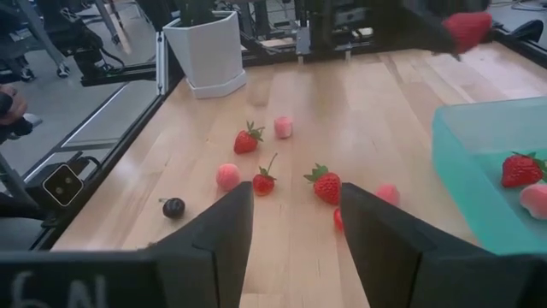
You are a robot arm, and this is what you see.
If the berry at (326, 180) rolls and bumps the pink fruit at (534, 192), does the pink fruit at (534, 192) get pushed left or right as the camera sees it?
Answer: Right
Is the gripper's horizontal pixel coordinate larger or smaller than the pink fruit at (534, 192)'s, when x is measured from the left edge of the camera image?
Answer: Smaller
